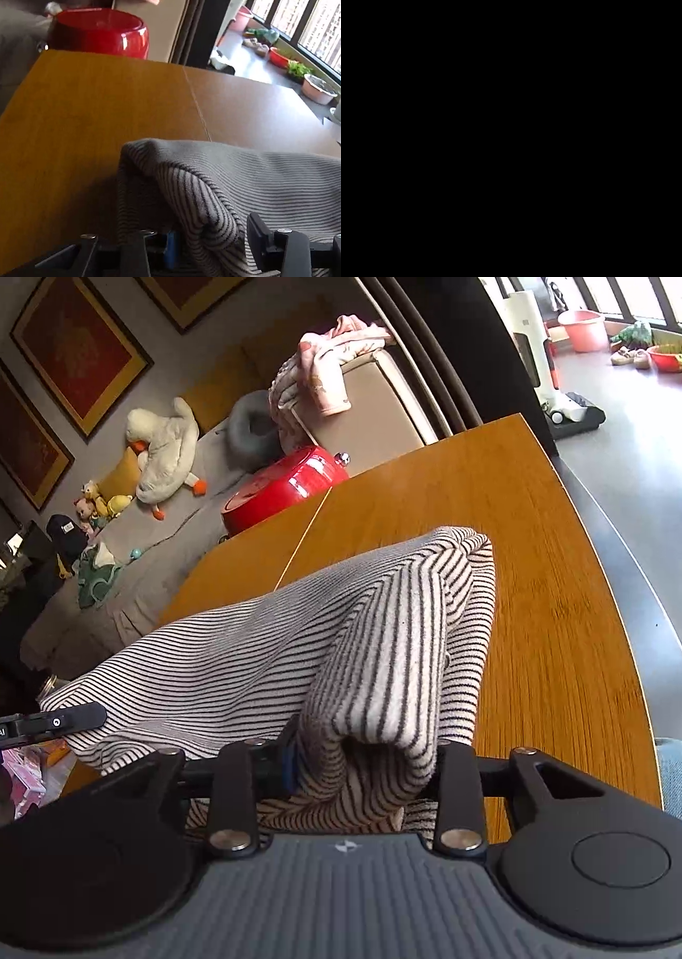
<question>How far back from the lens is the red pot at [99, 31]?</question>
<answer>about 19.7 inches</answer>
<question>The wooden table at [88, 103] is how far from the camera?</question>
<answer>about 13.7 inches</answer>
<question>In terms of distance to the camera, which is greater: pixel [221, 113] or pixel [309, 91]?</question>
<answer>pixel [309, 91]</answer>
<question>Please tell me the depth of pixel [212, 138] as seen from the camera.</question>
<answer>about 14.1 inches</answer>
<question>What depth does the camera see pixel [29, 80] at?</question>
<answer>about 14.0 inches</answer>
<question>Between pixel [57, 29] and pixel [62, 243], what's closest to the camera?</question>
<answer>pixel [62, 243]</answer>
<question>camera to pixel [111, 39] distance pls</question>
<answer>about 20.5 inches</answer>
